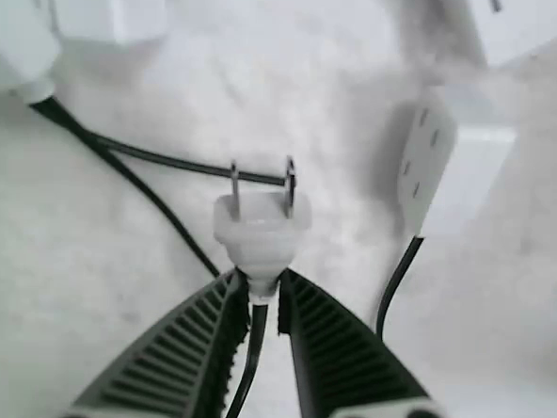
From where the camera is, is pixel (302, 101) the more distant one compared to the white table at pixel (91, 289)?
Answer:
No
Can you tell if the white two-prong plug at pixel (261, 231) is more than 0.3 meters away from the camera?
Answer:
No
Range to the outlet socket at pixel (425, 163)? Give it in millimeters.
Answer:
148
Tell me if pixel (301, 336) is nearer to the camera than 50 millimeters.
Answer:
No
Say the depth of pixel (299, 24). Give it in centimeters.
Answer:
13.8
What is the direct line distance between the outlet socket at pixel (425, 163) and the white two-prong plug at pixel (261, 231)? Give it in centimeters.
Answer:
6.8
